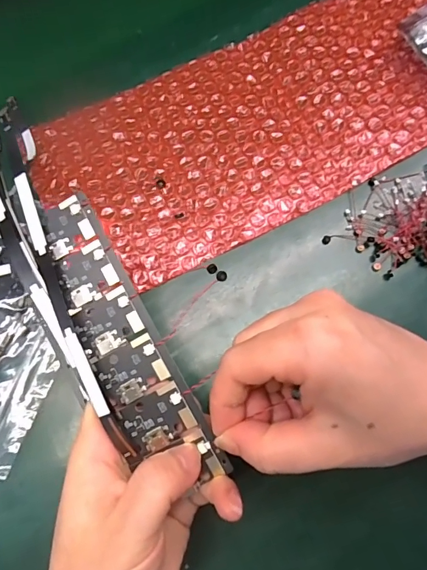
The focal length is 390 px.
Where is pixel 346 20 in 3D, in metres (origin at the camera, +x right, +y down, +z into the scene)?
(0.098, -0.194, 0.289)

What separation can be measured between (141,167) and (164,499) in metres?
0.198

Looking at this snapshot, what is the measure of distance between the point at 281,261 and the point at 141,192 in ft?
0.330

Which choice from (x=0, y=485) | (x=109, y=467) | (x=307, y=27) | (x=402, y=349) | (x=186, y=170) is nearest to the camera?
(x=402, y=349)

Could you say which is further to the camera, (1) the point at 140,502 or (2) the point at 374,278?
(2) the point at 374,278

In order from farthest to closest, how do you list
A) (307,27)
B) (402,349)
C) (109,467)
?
(307,27), (109,467), (402,349)

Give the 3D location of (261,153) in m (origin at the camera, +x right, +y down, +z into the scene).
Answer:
(0.032, -0.087, 0.260)

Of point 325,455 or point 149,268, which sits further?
point 149,268

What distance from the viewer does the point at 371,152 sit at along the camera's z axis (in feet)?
0.844

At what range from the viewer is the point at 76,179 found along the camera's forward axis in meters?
0.256

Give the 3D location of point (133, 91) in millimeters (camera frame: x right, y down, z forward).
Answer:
(-57, -138, 279)

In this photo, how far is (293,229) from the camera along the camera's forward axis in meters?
0.250

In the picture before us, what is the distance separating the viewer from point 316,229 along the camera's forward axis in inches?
9.86

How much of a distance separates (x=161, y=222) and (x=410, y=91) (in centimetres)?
19.4

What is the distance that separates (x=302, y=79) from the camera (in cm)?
27.6

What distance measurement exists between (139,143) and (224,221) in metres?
0.081

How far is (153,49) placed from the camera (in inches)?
11.56

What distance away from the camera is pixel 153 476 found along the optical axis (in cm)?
13.9

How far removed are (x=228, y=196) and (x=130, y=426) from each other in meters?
0.153

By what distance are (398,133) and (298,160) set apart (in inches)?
2.72

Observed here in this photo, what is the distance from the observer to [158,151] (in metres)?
0.264

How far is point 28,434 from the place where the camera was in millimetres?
218

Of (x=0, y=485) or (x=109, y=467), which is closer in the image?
(x=109, y=467)
